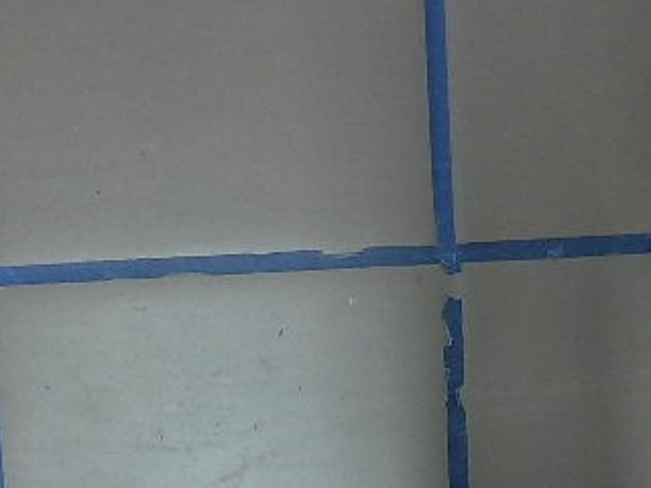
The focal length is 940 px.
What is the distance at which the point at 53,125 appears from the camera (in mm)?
478

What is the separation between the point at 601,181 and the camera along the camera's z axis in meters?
0.47

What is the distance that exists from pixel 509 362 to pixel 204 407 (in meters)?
0.15

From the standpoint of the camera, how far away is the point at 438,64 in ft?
1.54

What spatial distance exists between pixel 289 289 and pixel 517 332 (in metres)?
0.12

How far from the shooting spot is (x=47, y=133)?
478 millimetres

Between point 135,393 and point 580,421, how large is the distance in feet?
0.74

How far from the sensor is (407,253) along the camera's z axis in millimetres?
469

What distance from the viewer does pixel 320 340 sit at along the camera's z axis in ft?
1.54

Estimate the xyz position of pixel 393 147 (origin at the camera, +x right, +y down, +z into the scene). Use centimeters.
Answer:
(3.3, -4.7, 47.0)

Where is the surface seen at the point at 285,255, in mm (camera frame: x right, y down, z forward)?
(-20, 6, 471)

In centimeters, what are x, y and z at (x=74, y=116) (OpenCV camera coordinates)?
(-12.4, -6.2, 47.7)

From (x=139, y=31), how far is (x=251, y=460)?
8.65 inches

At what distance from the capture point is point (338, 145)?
471mm

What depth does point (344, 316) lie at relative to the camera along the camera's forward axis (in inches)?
18.49

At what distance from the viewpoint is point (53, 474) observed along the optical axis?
0.47 meters

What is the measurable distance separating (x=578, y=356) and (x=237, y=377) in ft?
0.56

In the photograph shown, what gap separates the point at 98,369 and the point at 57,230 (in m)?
0.07
